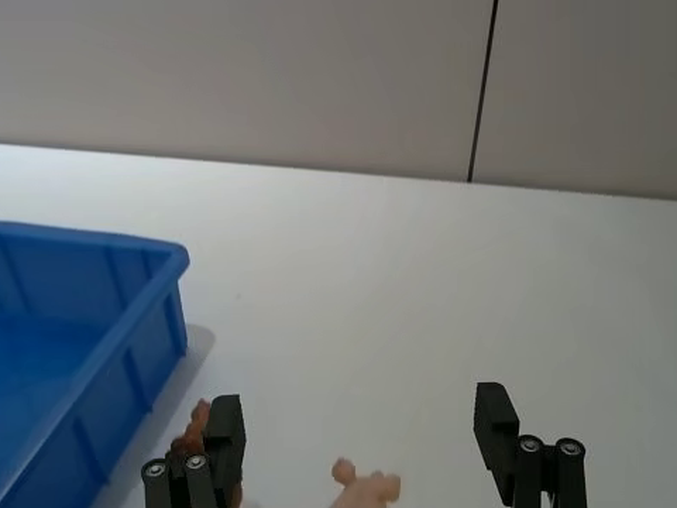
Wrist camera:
Guess how far the spot at pixel (560, 191) is from the lens. In m, please. Number only.
0.554
The spot at pixel (422, 316) — depth (m)? Number only.
0.391
How far away does the spot at pixel (122, 438) sit from the point where this was shot (m)? Number only.
0.292
What's the depth to the spot at pixel (567, 102) (m)? Number only.
0.506
Camera distance of the spot at pixel (129, 459) (m)? Number only.
0.294
What's the camera depth reading for the spot at pixel (6, 177) (m)? Number only.
0.565
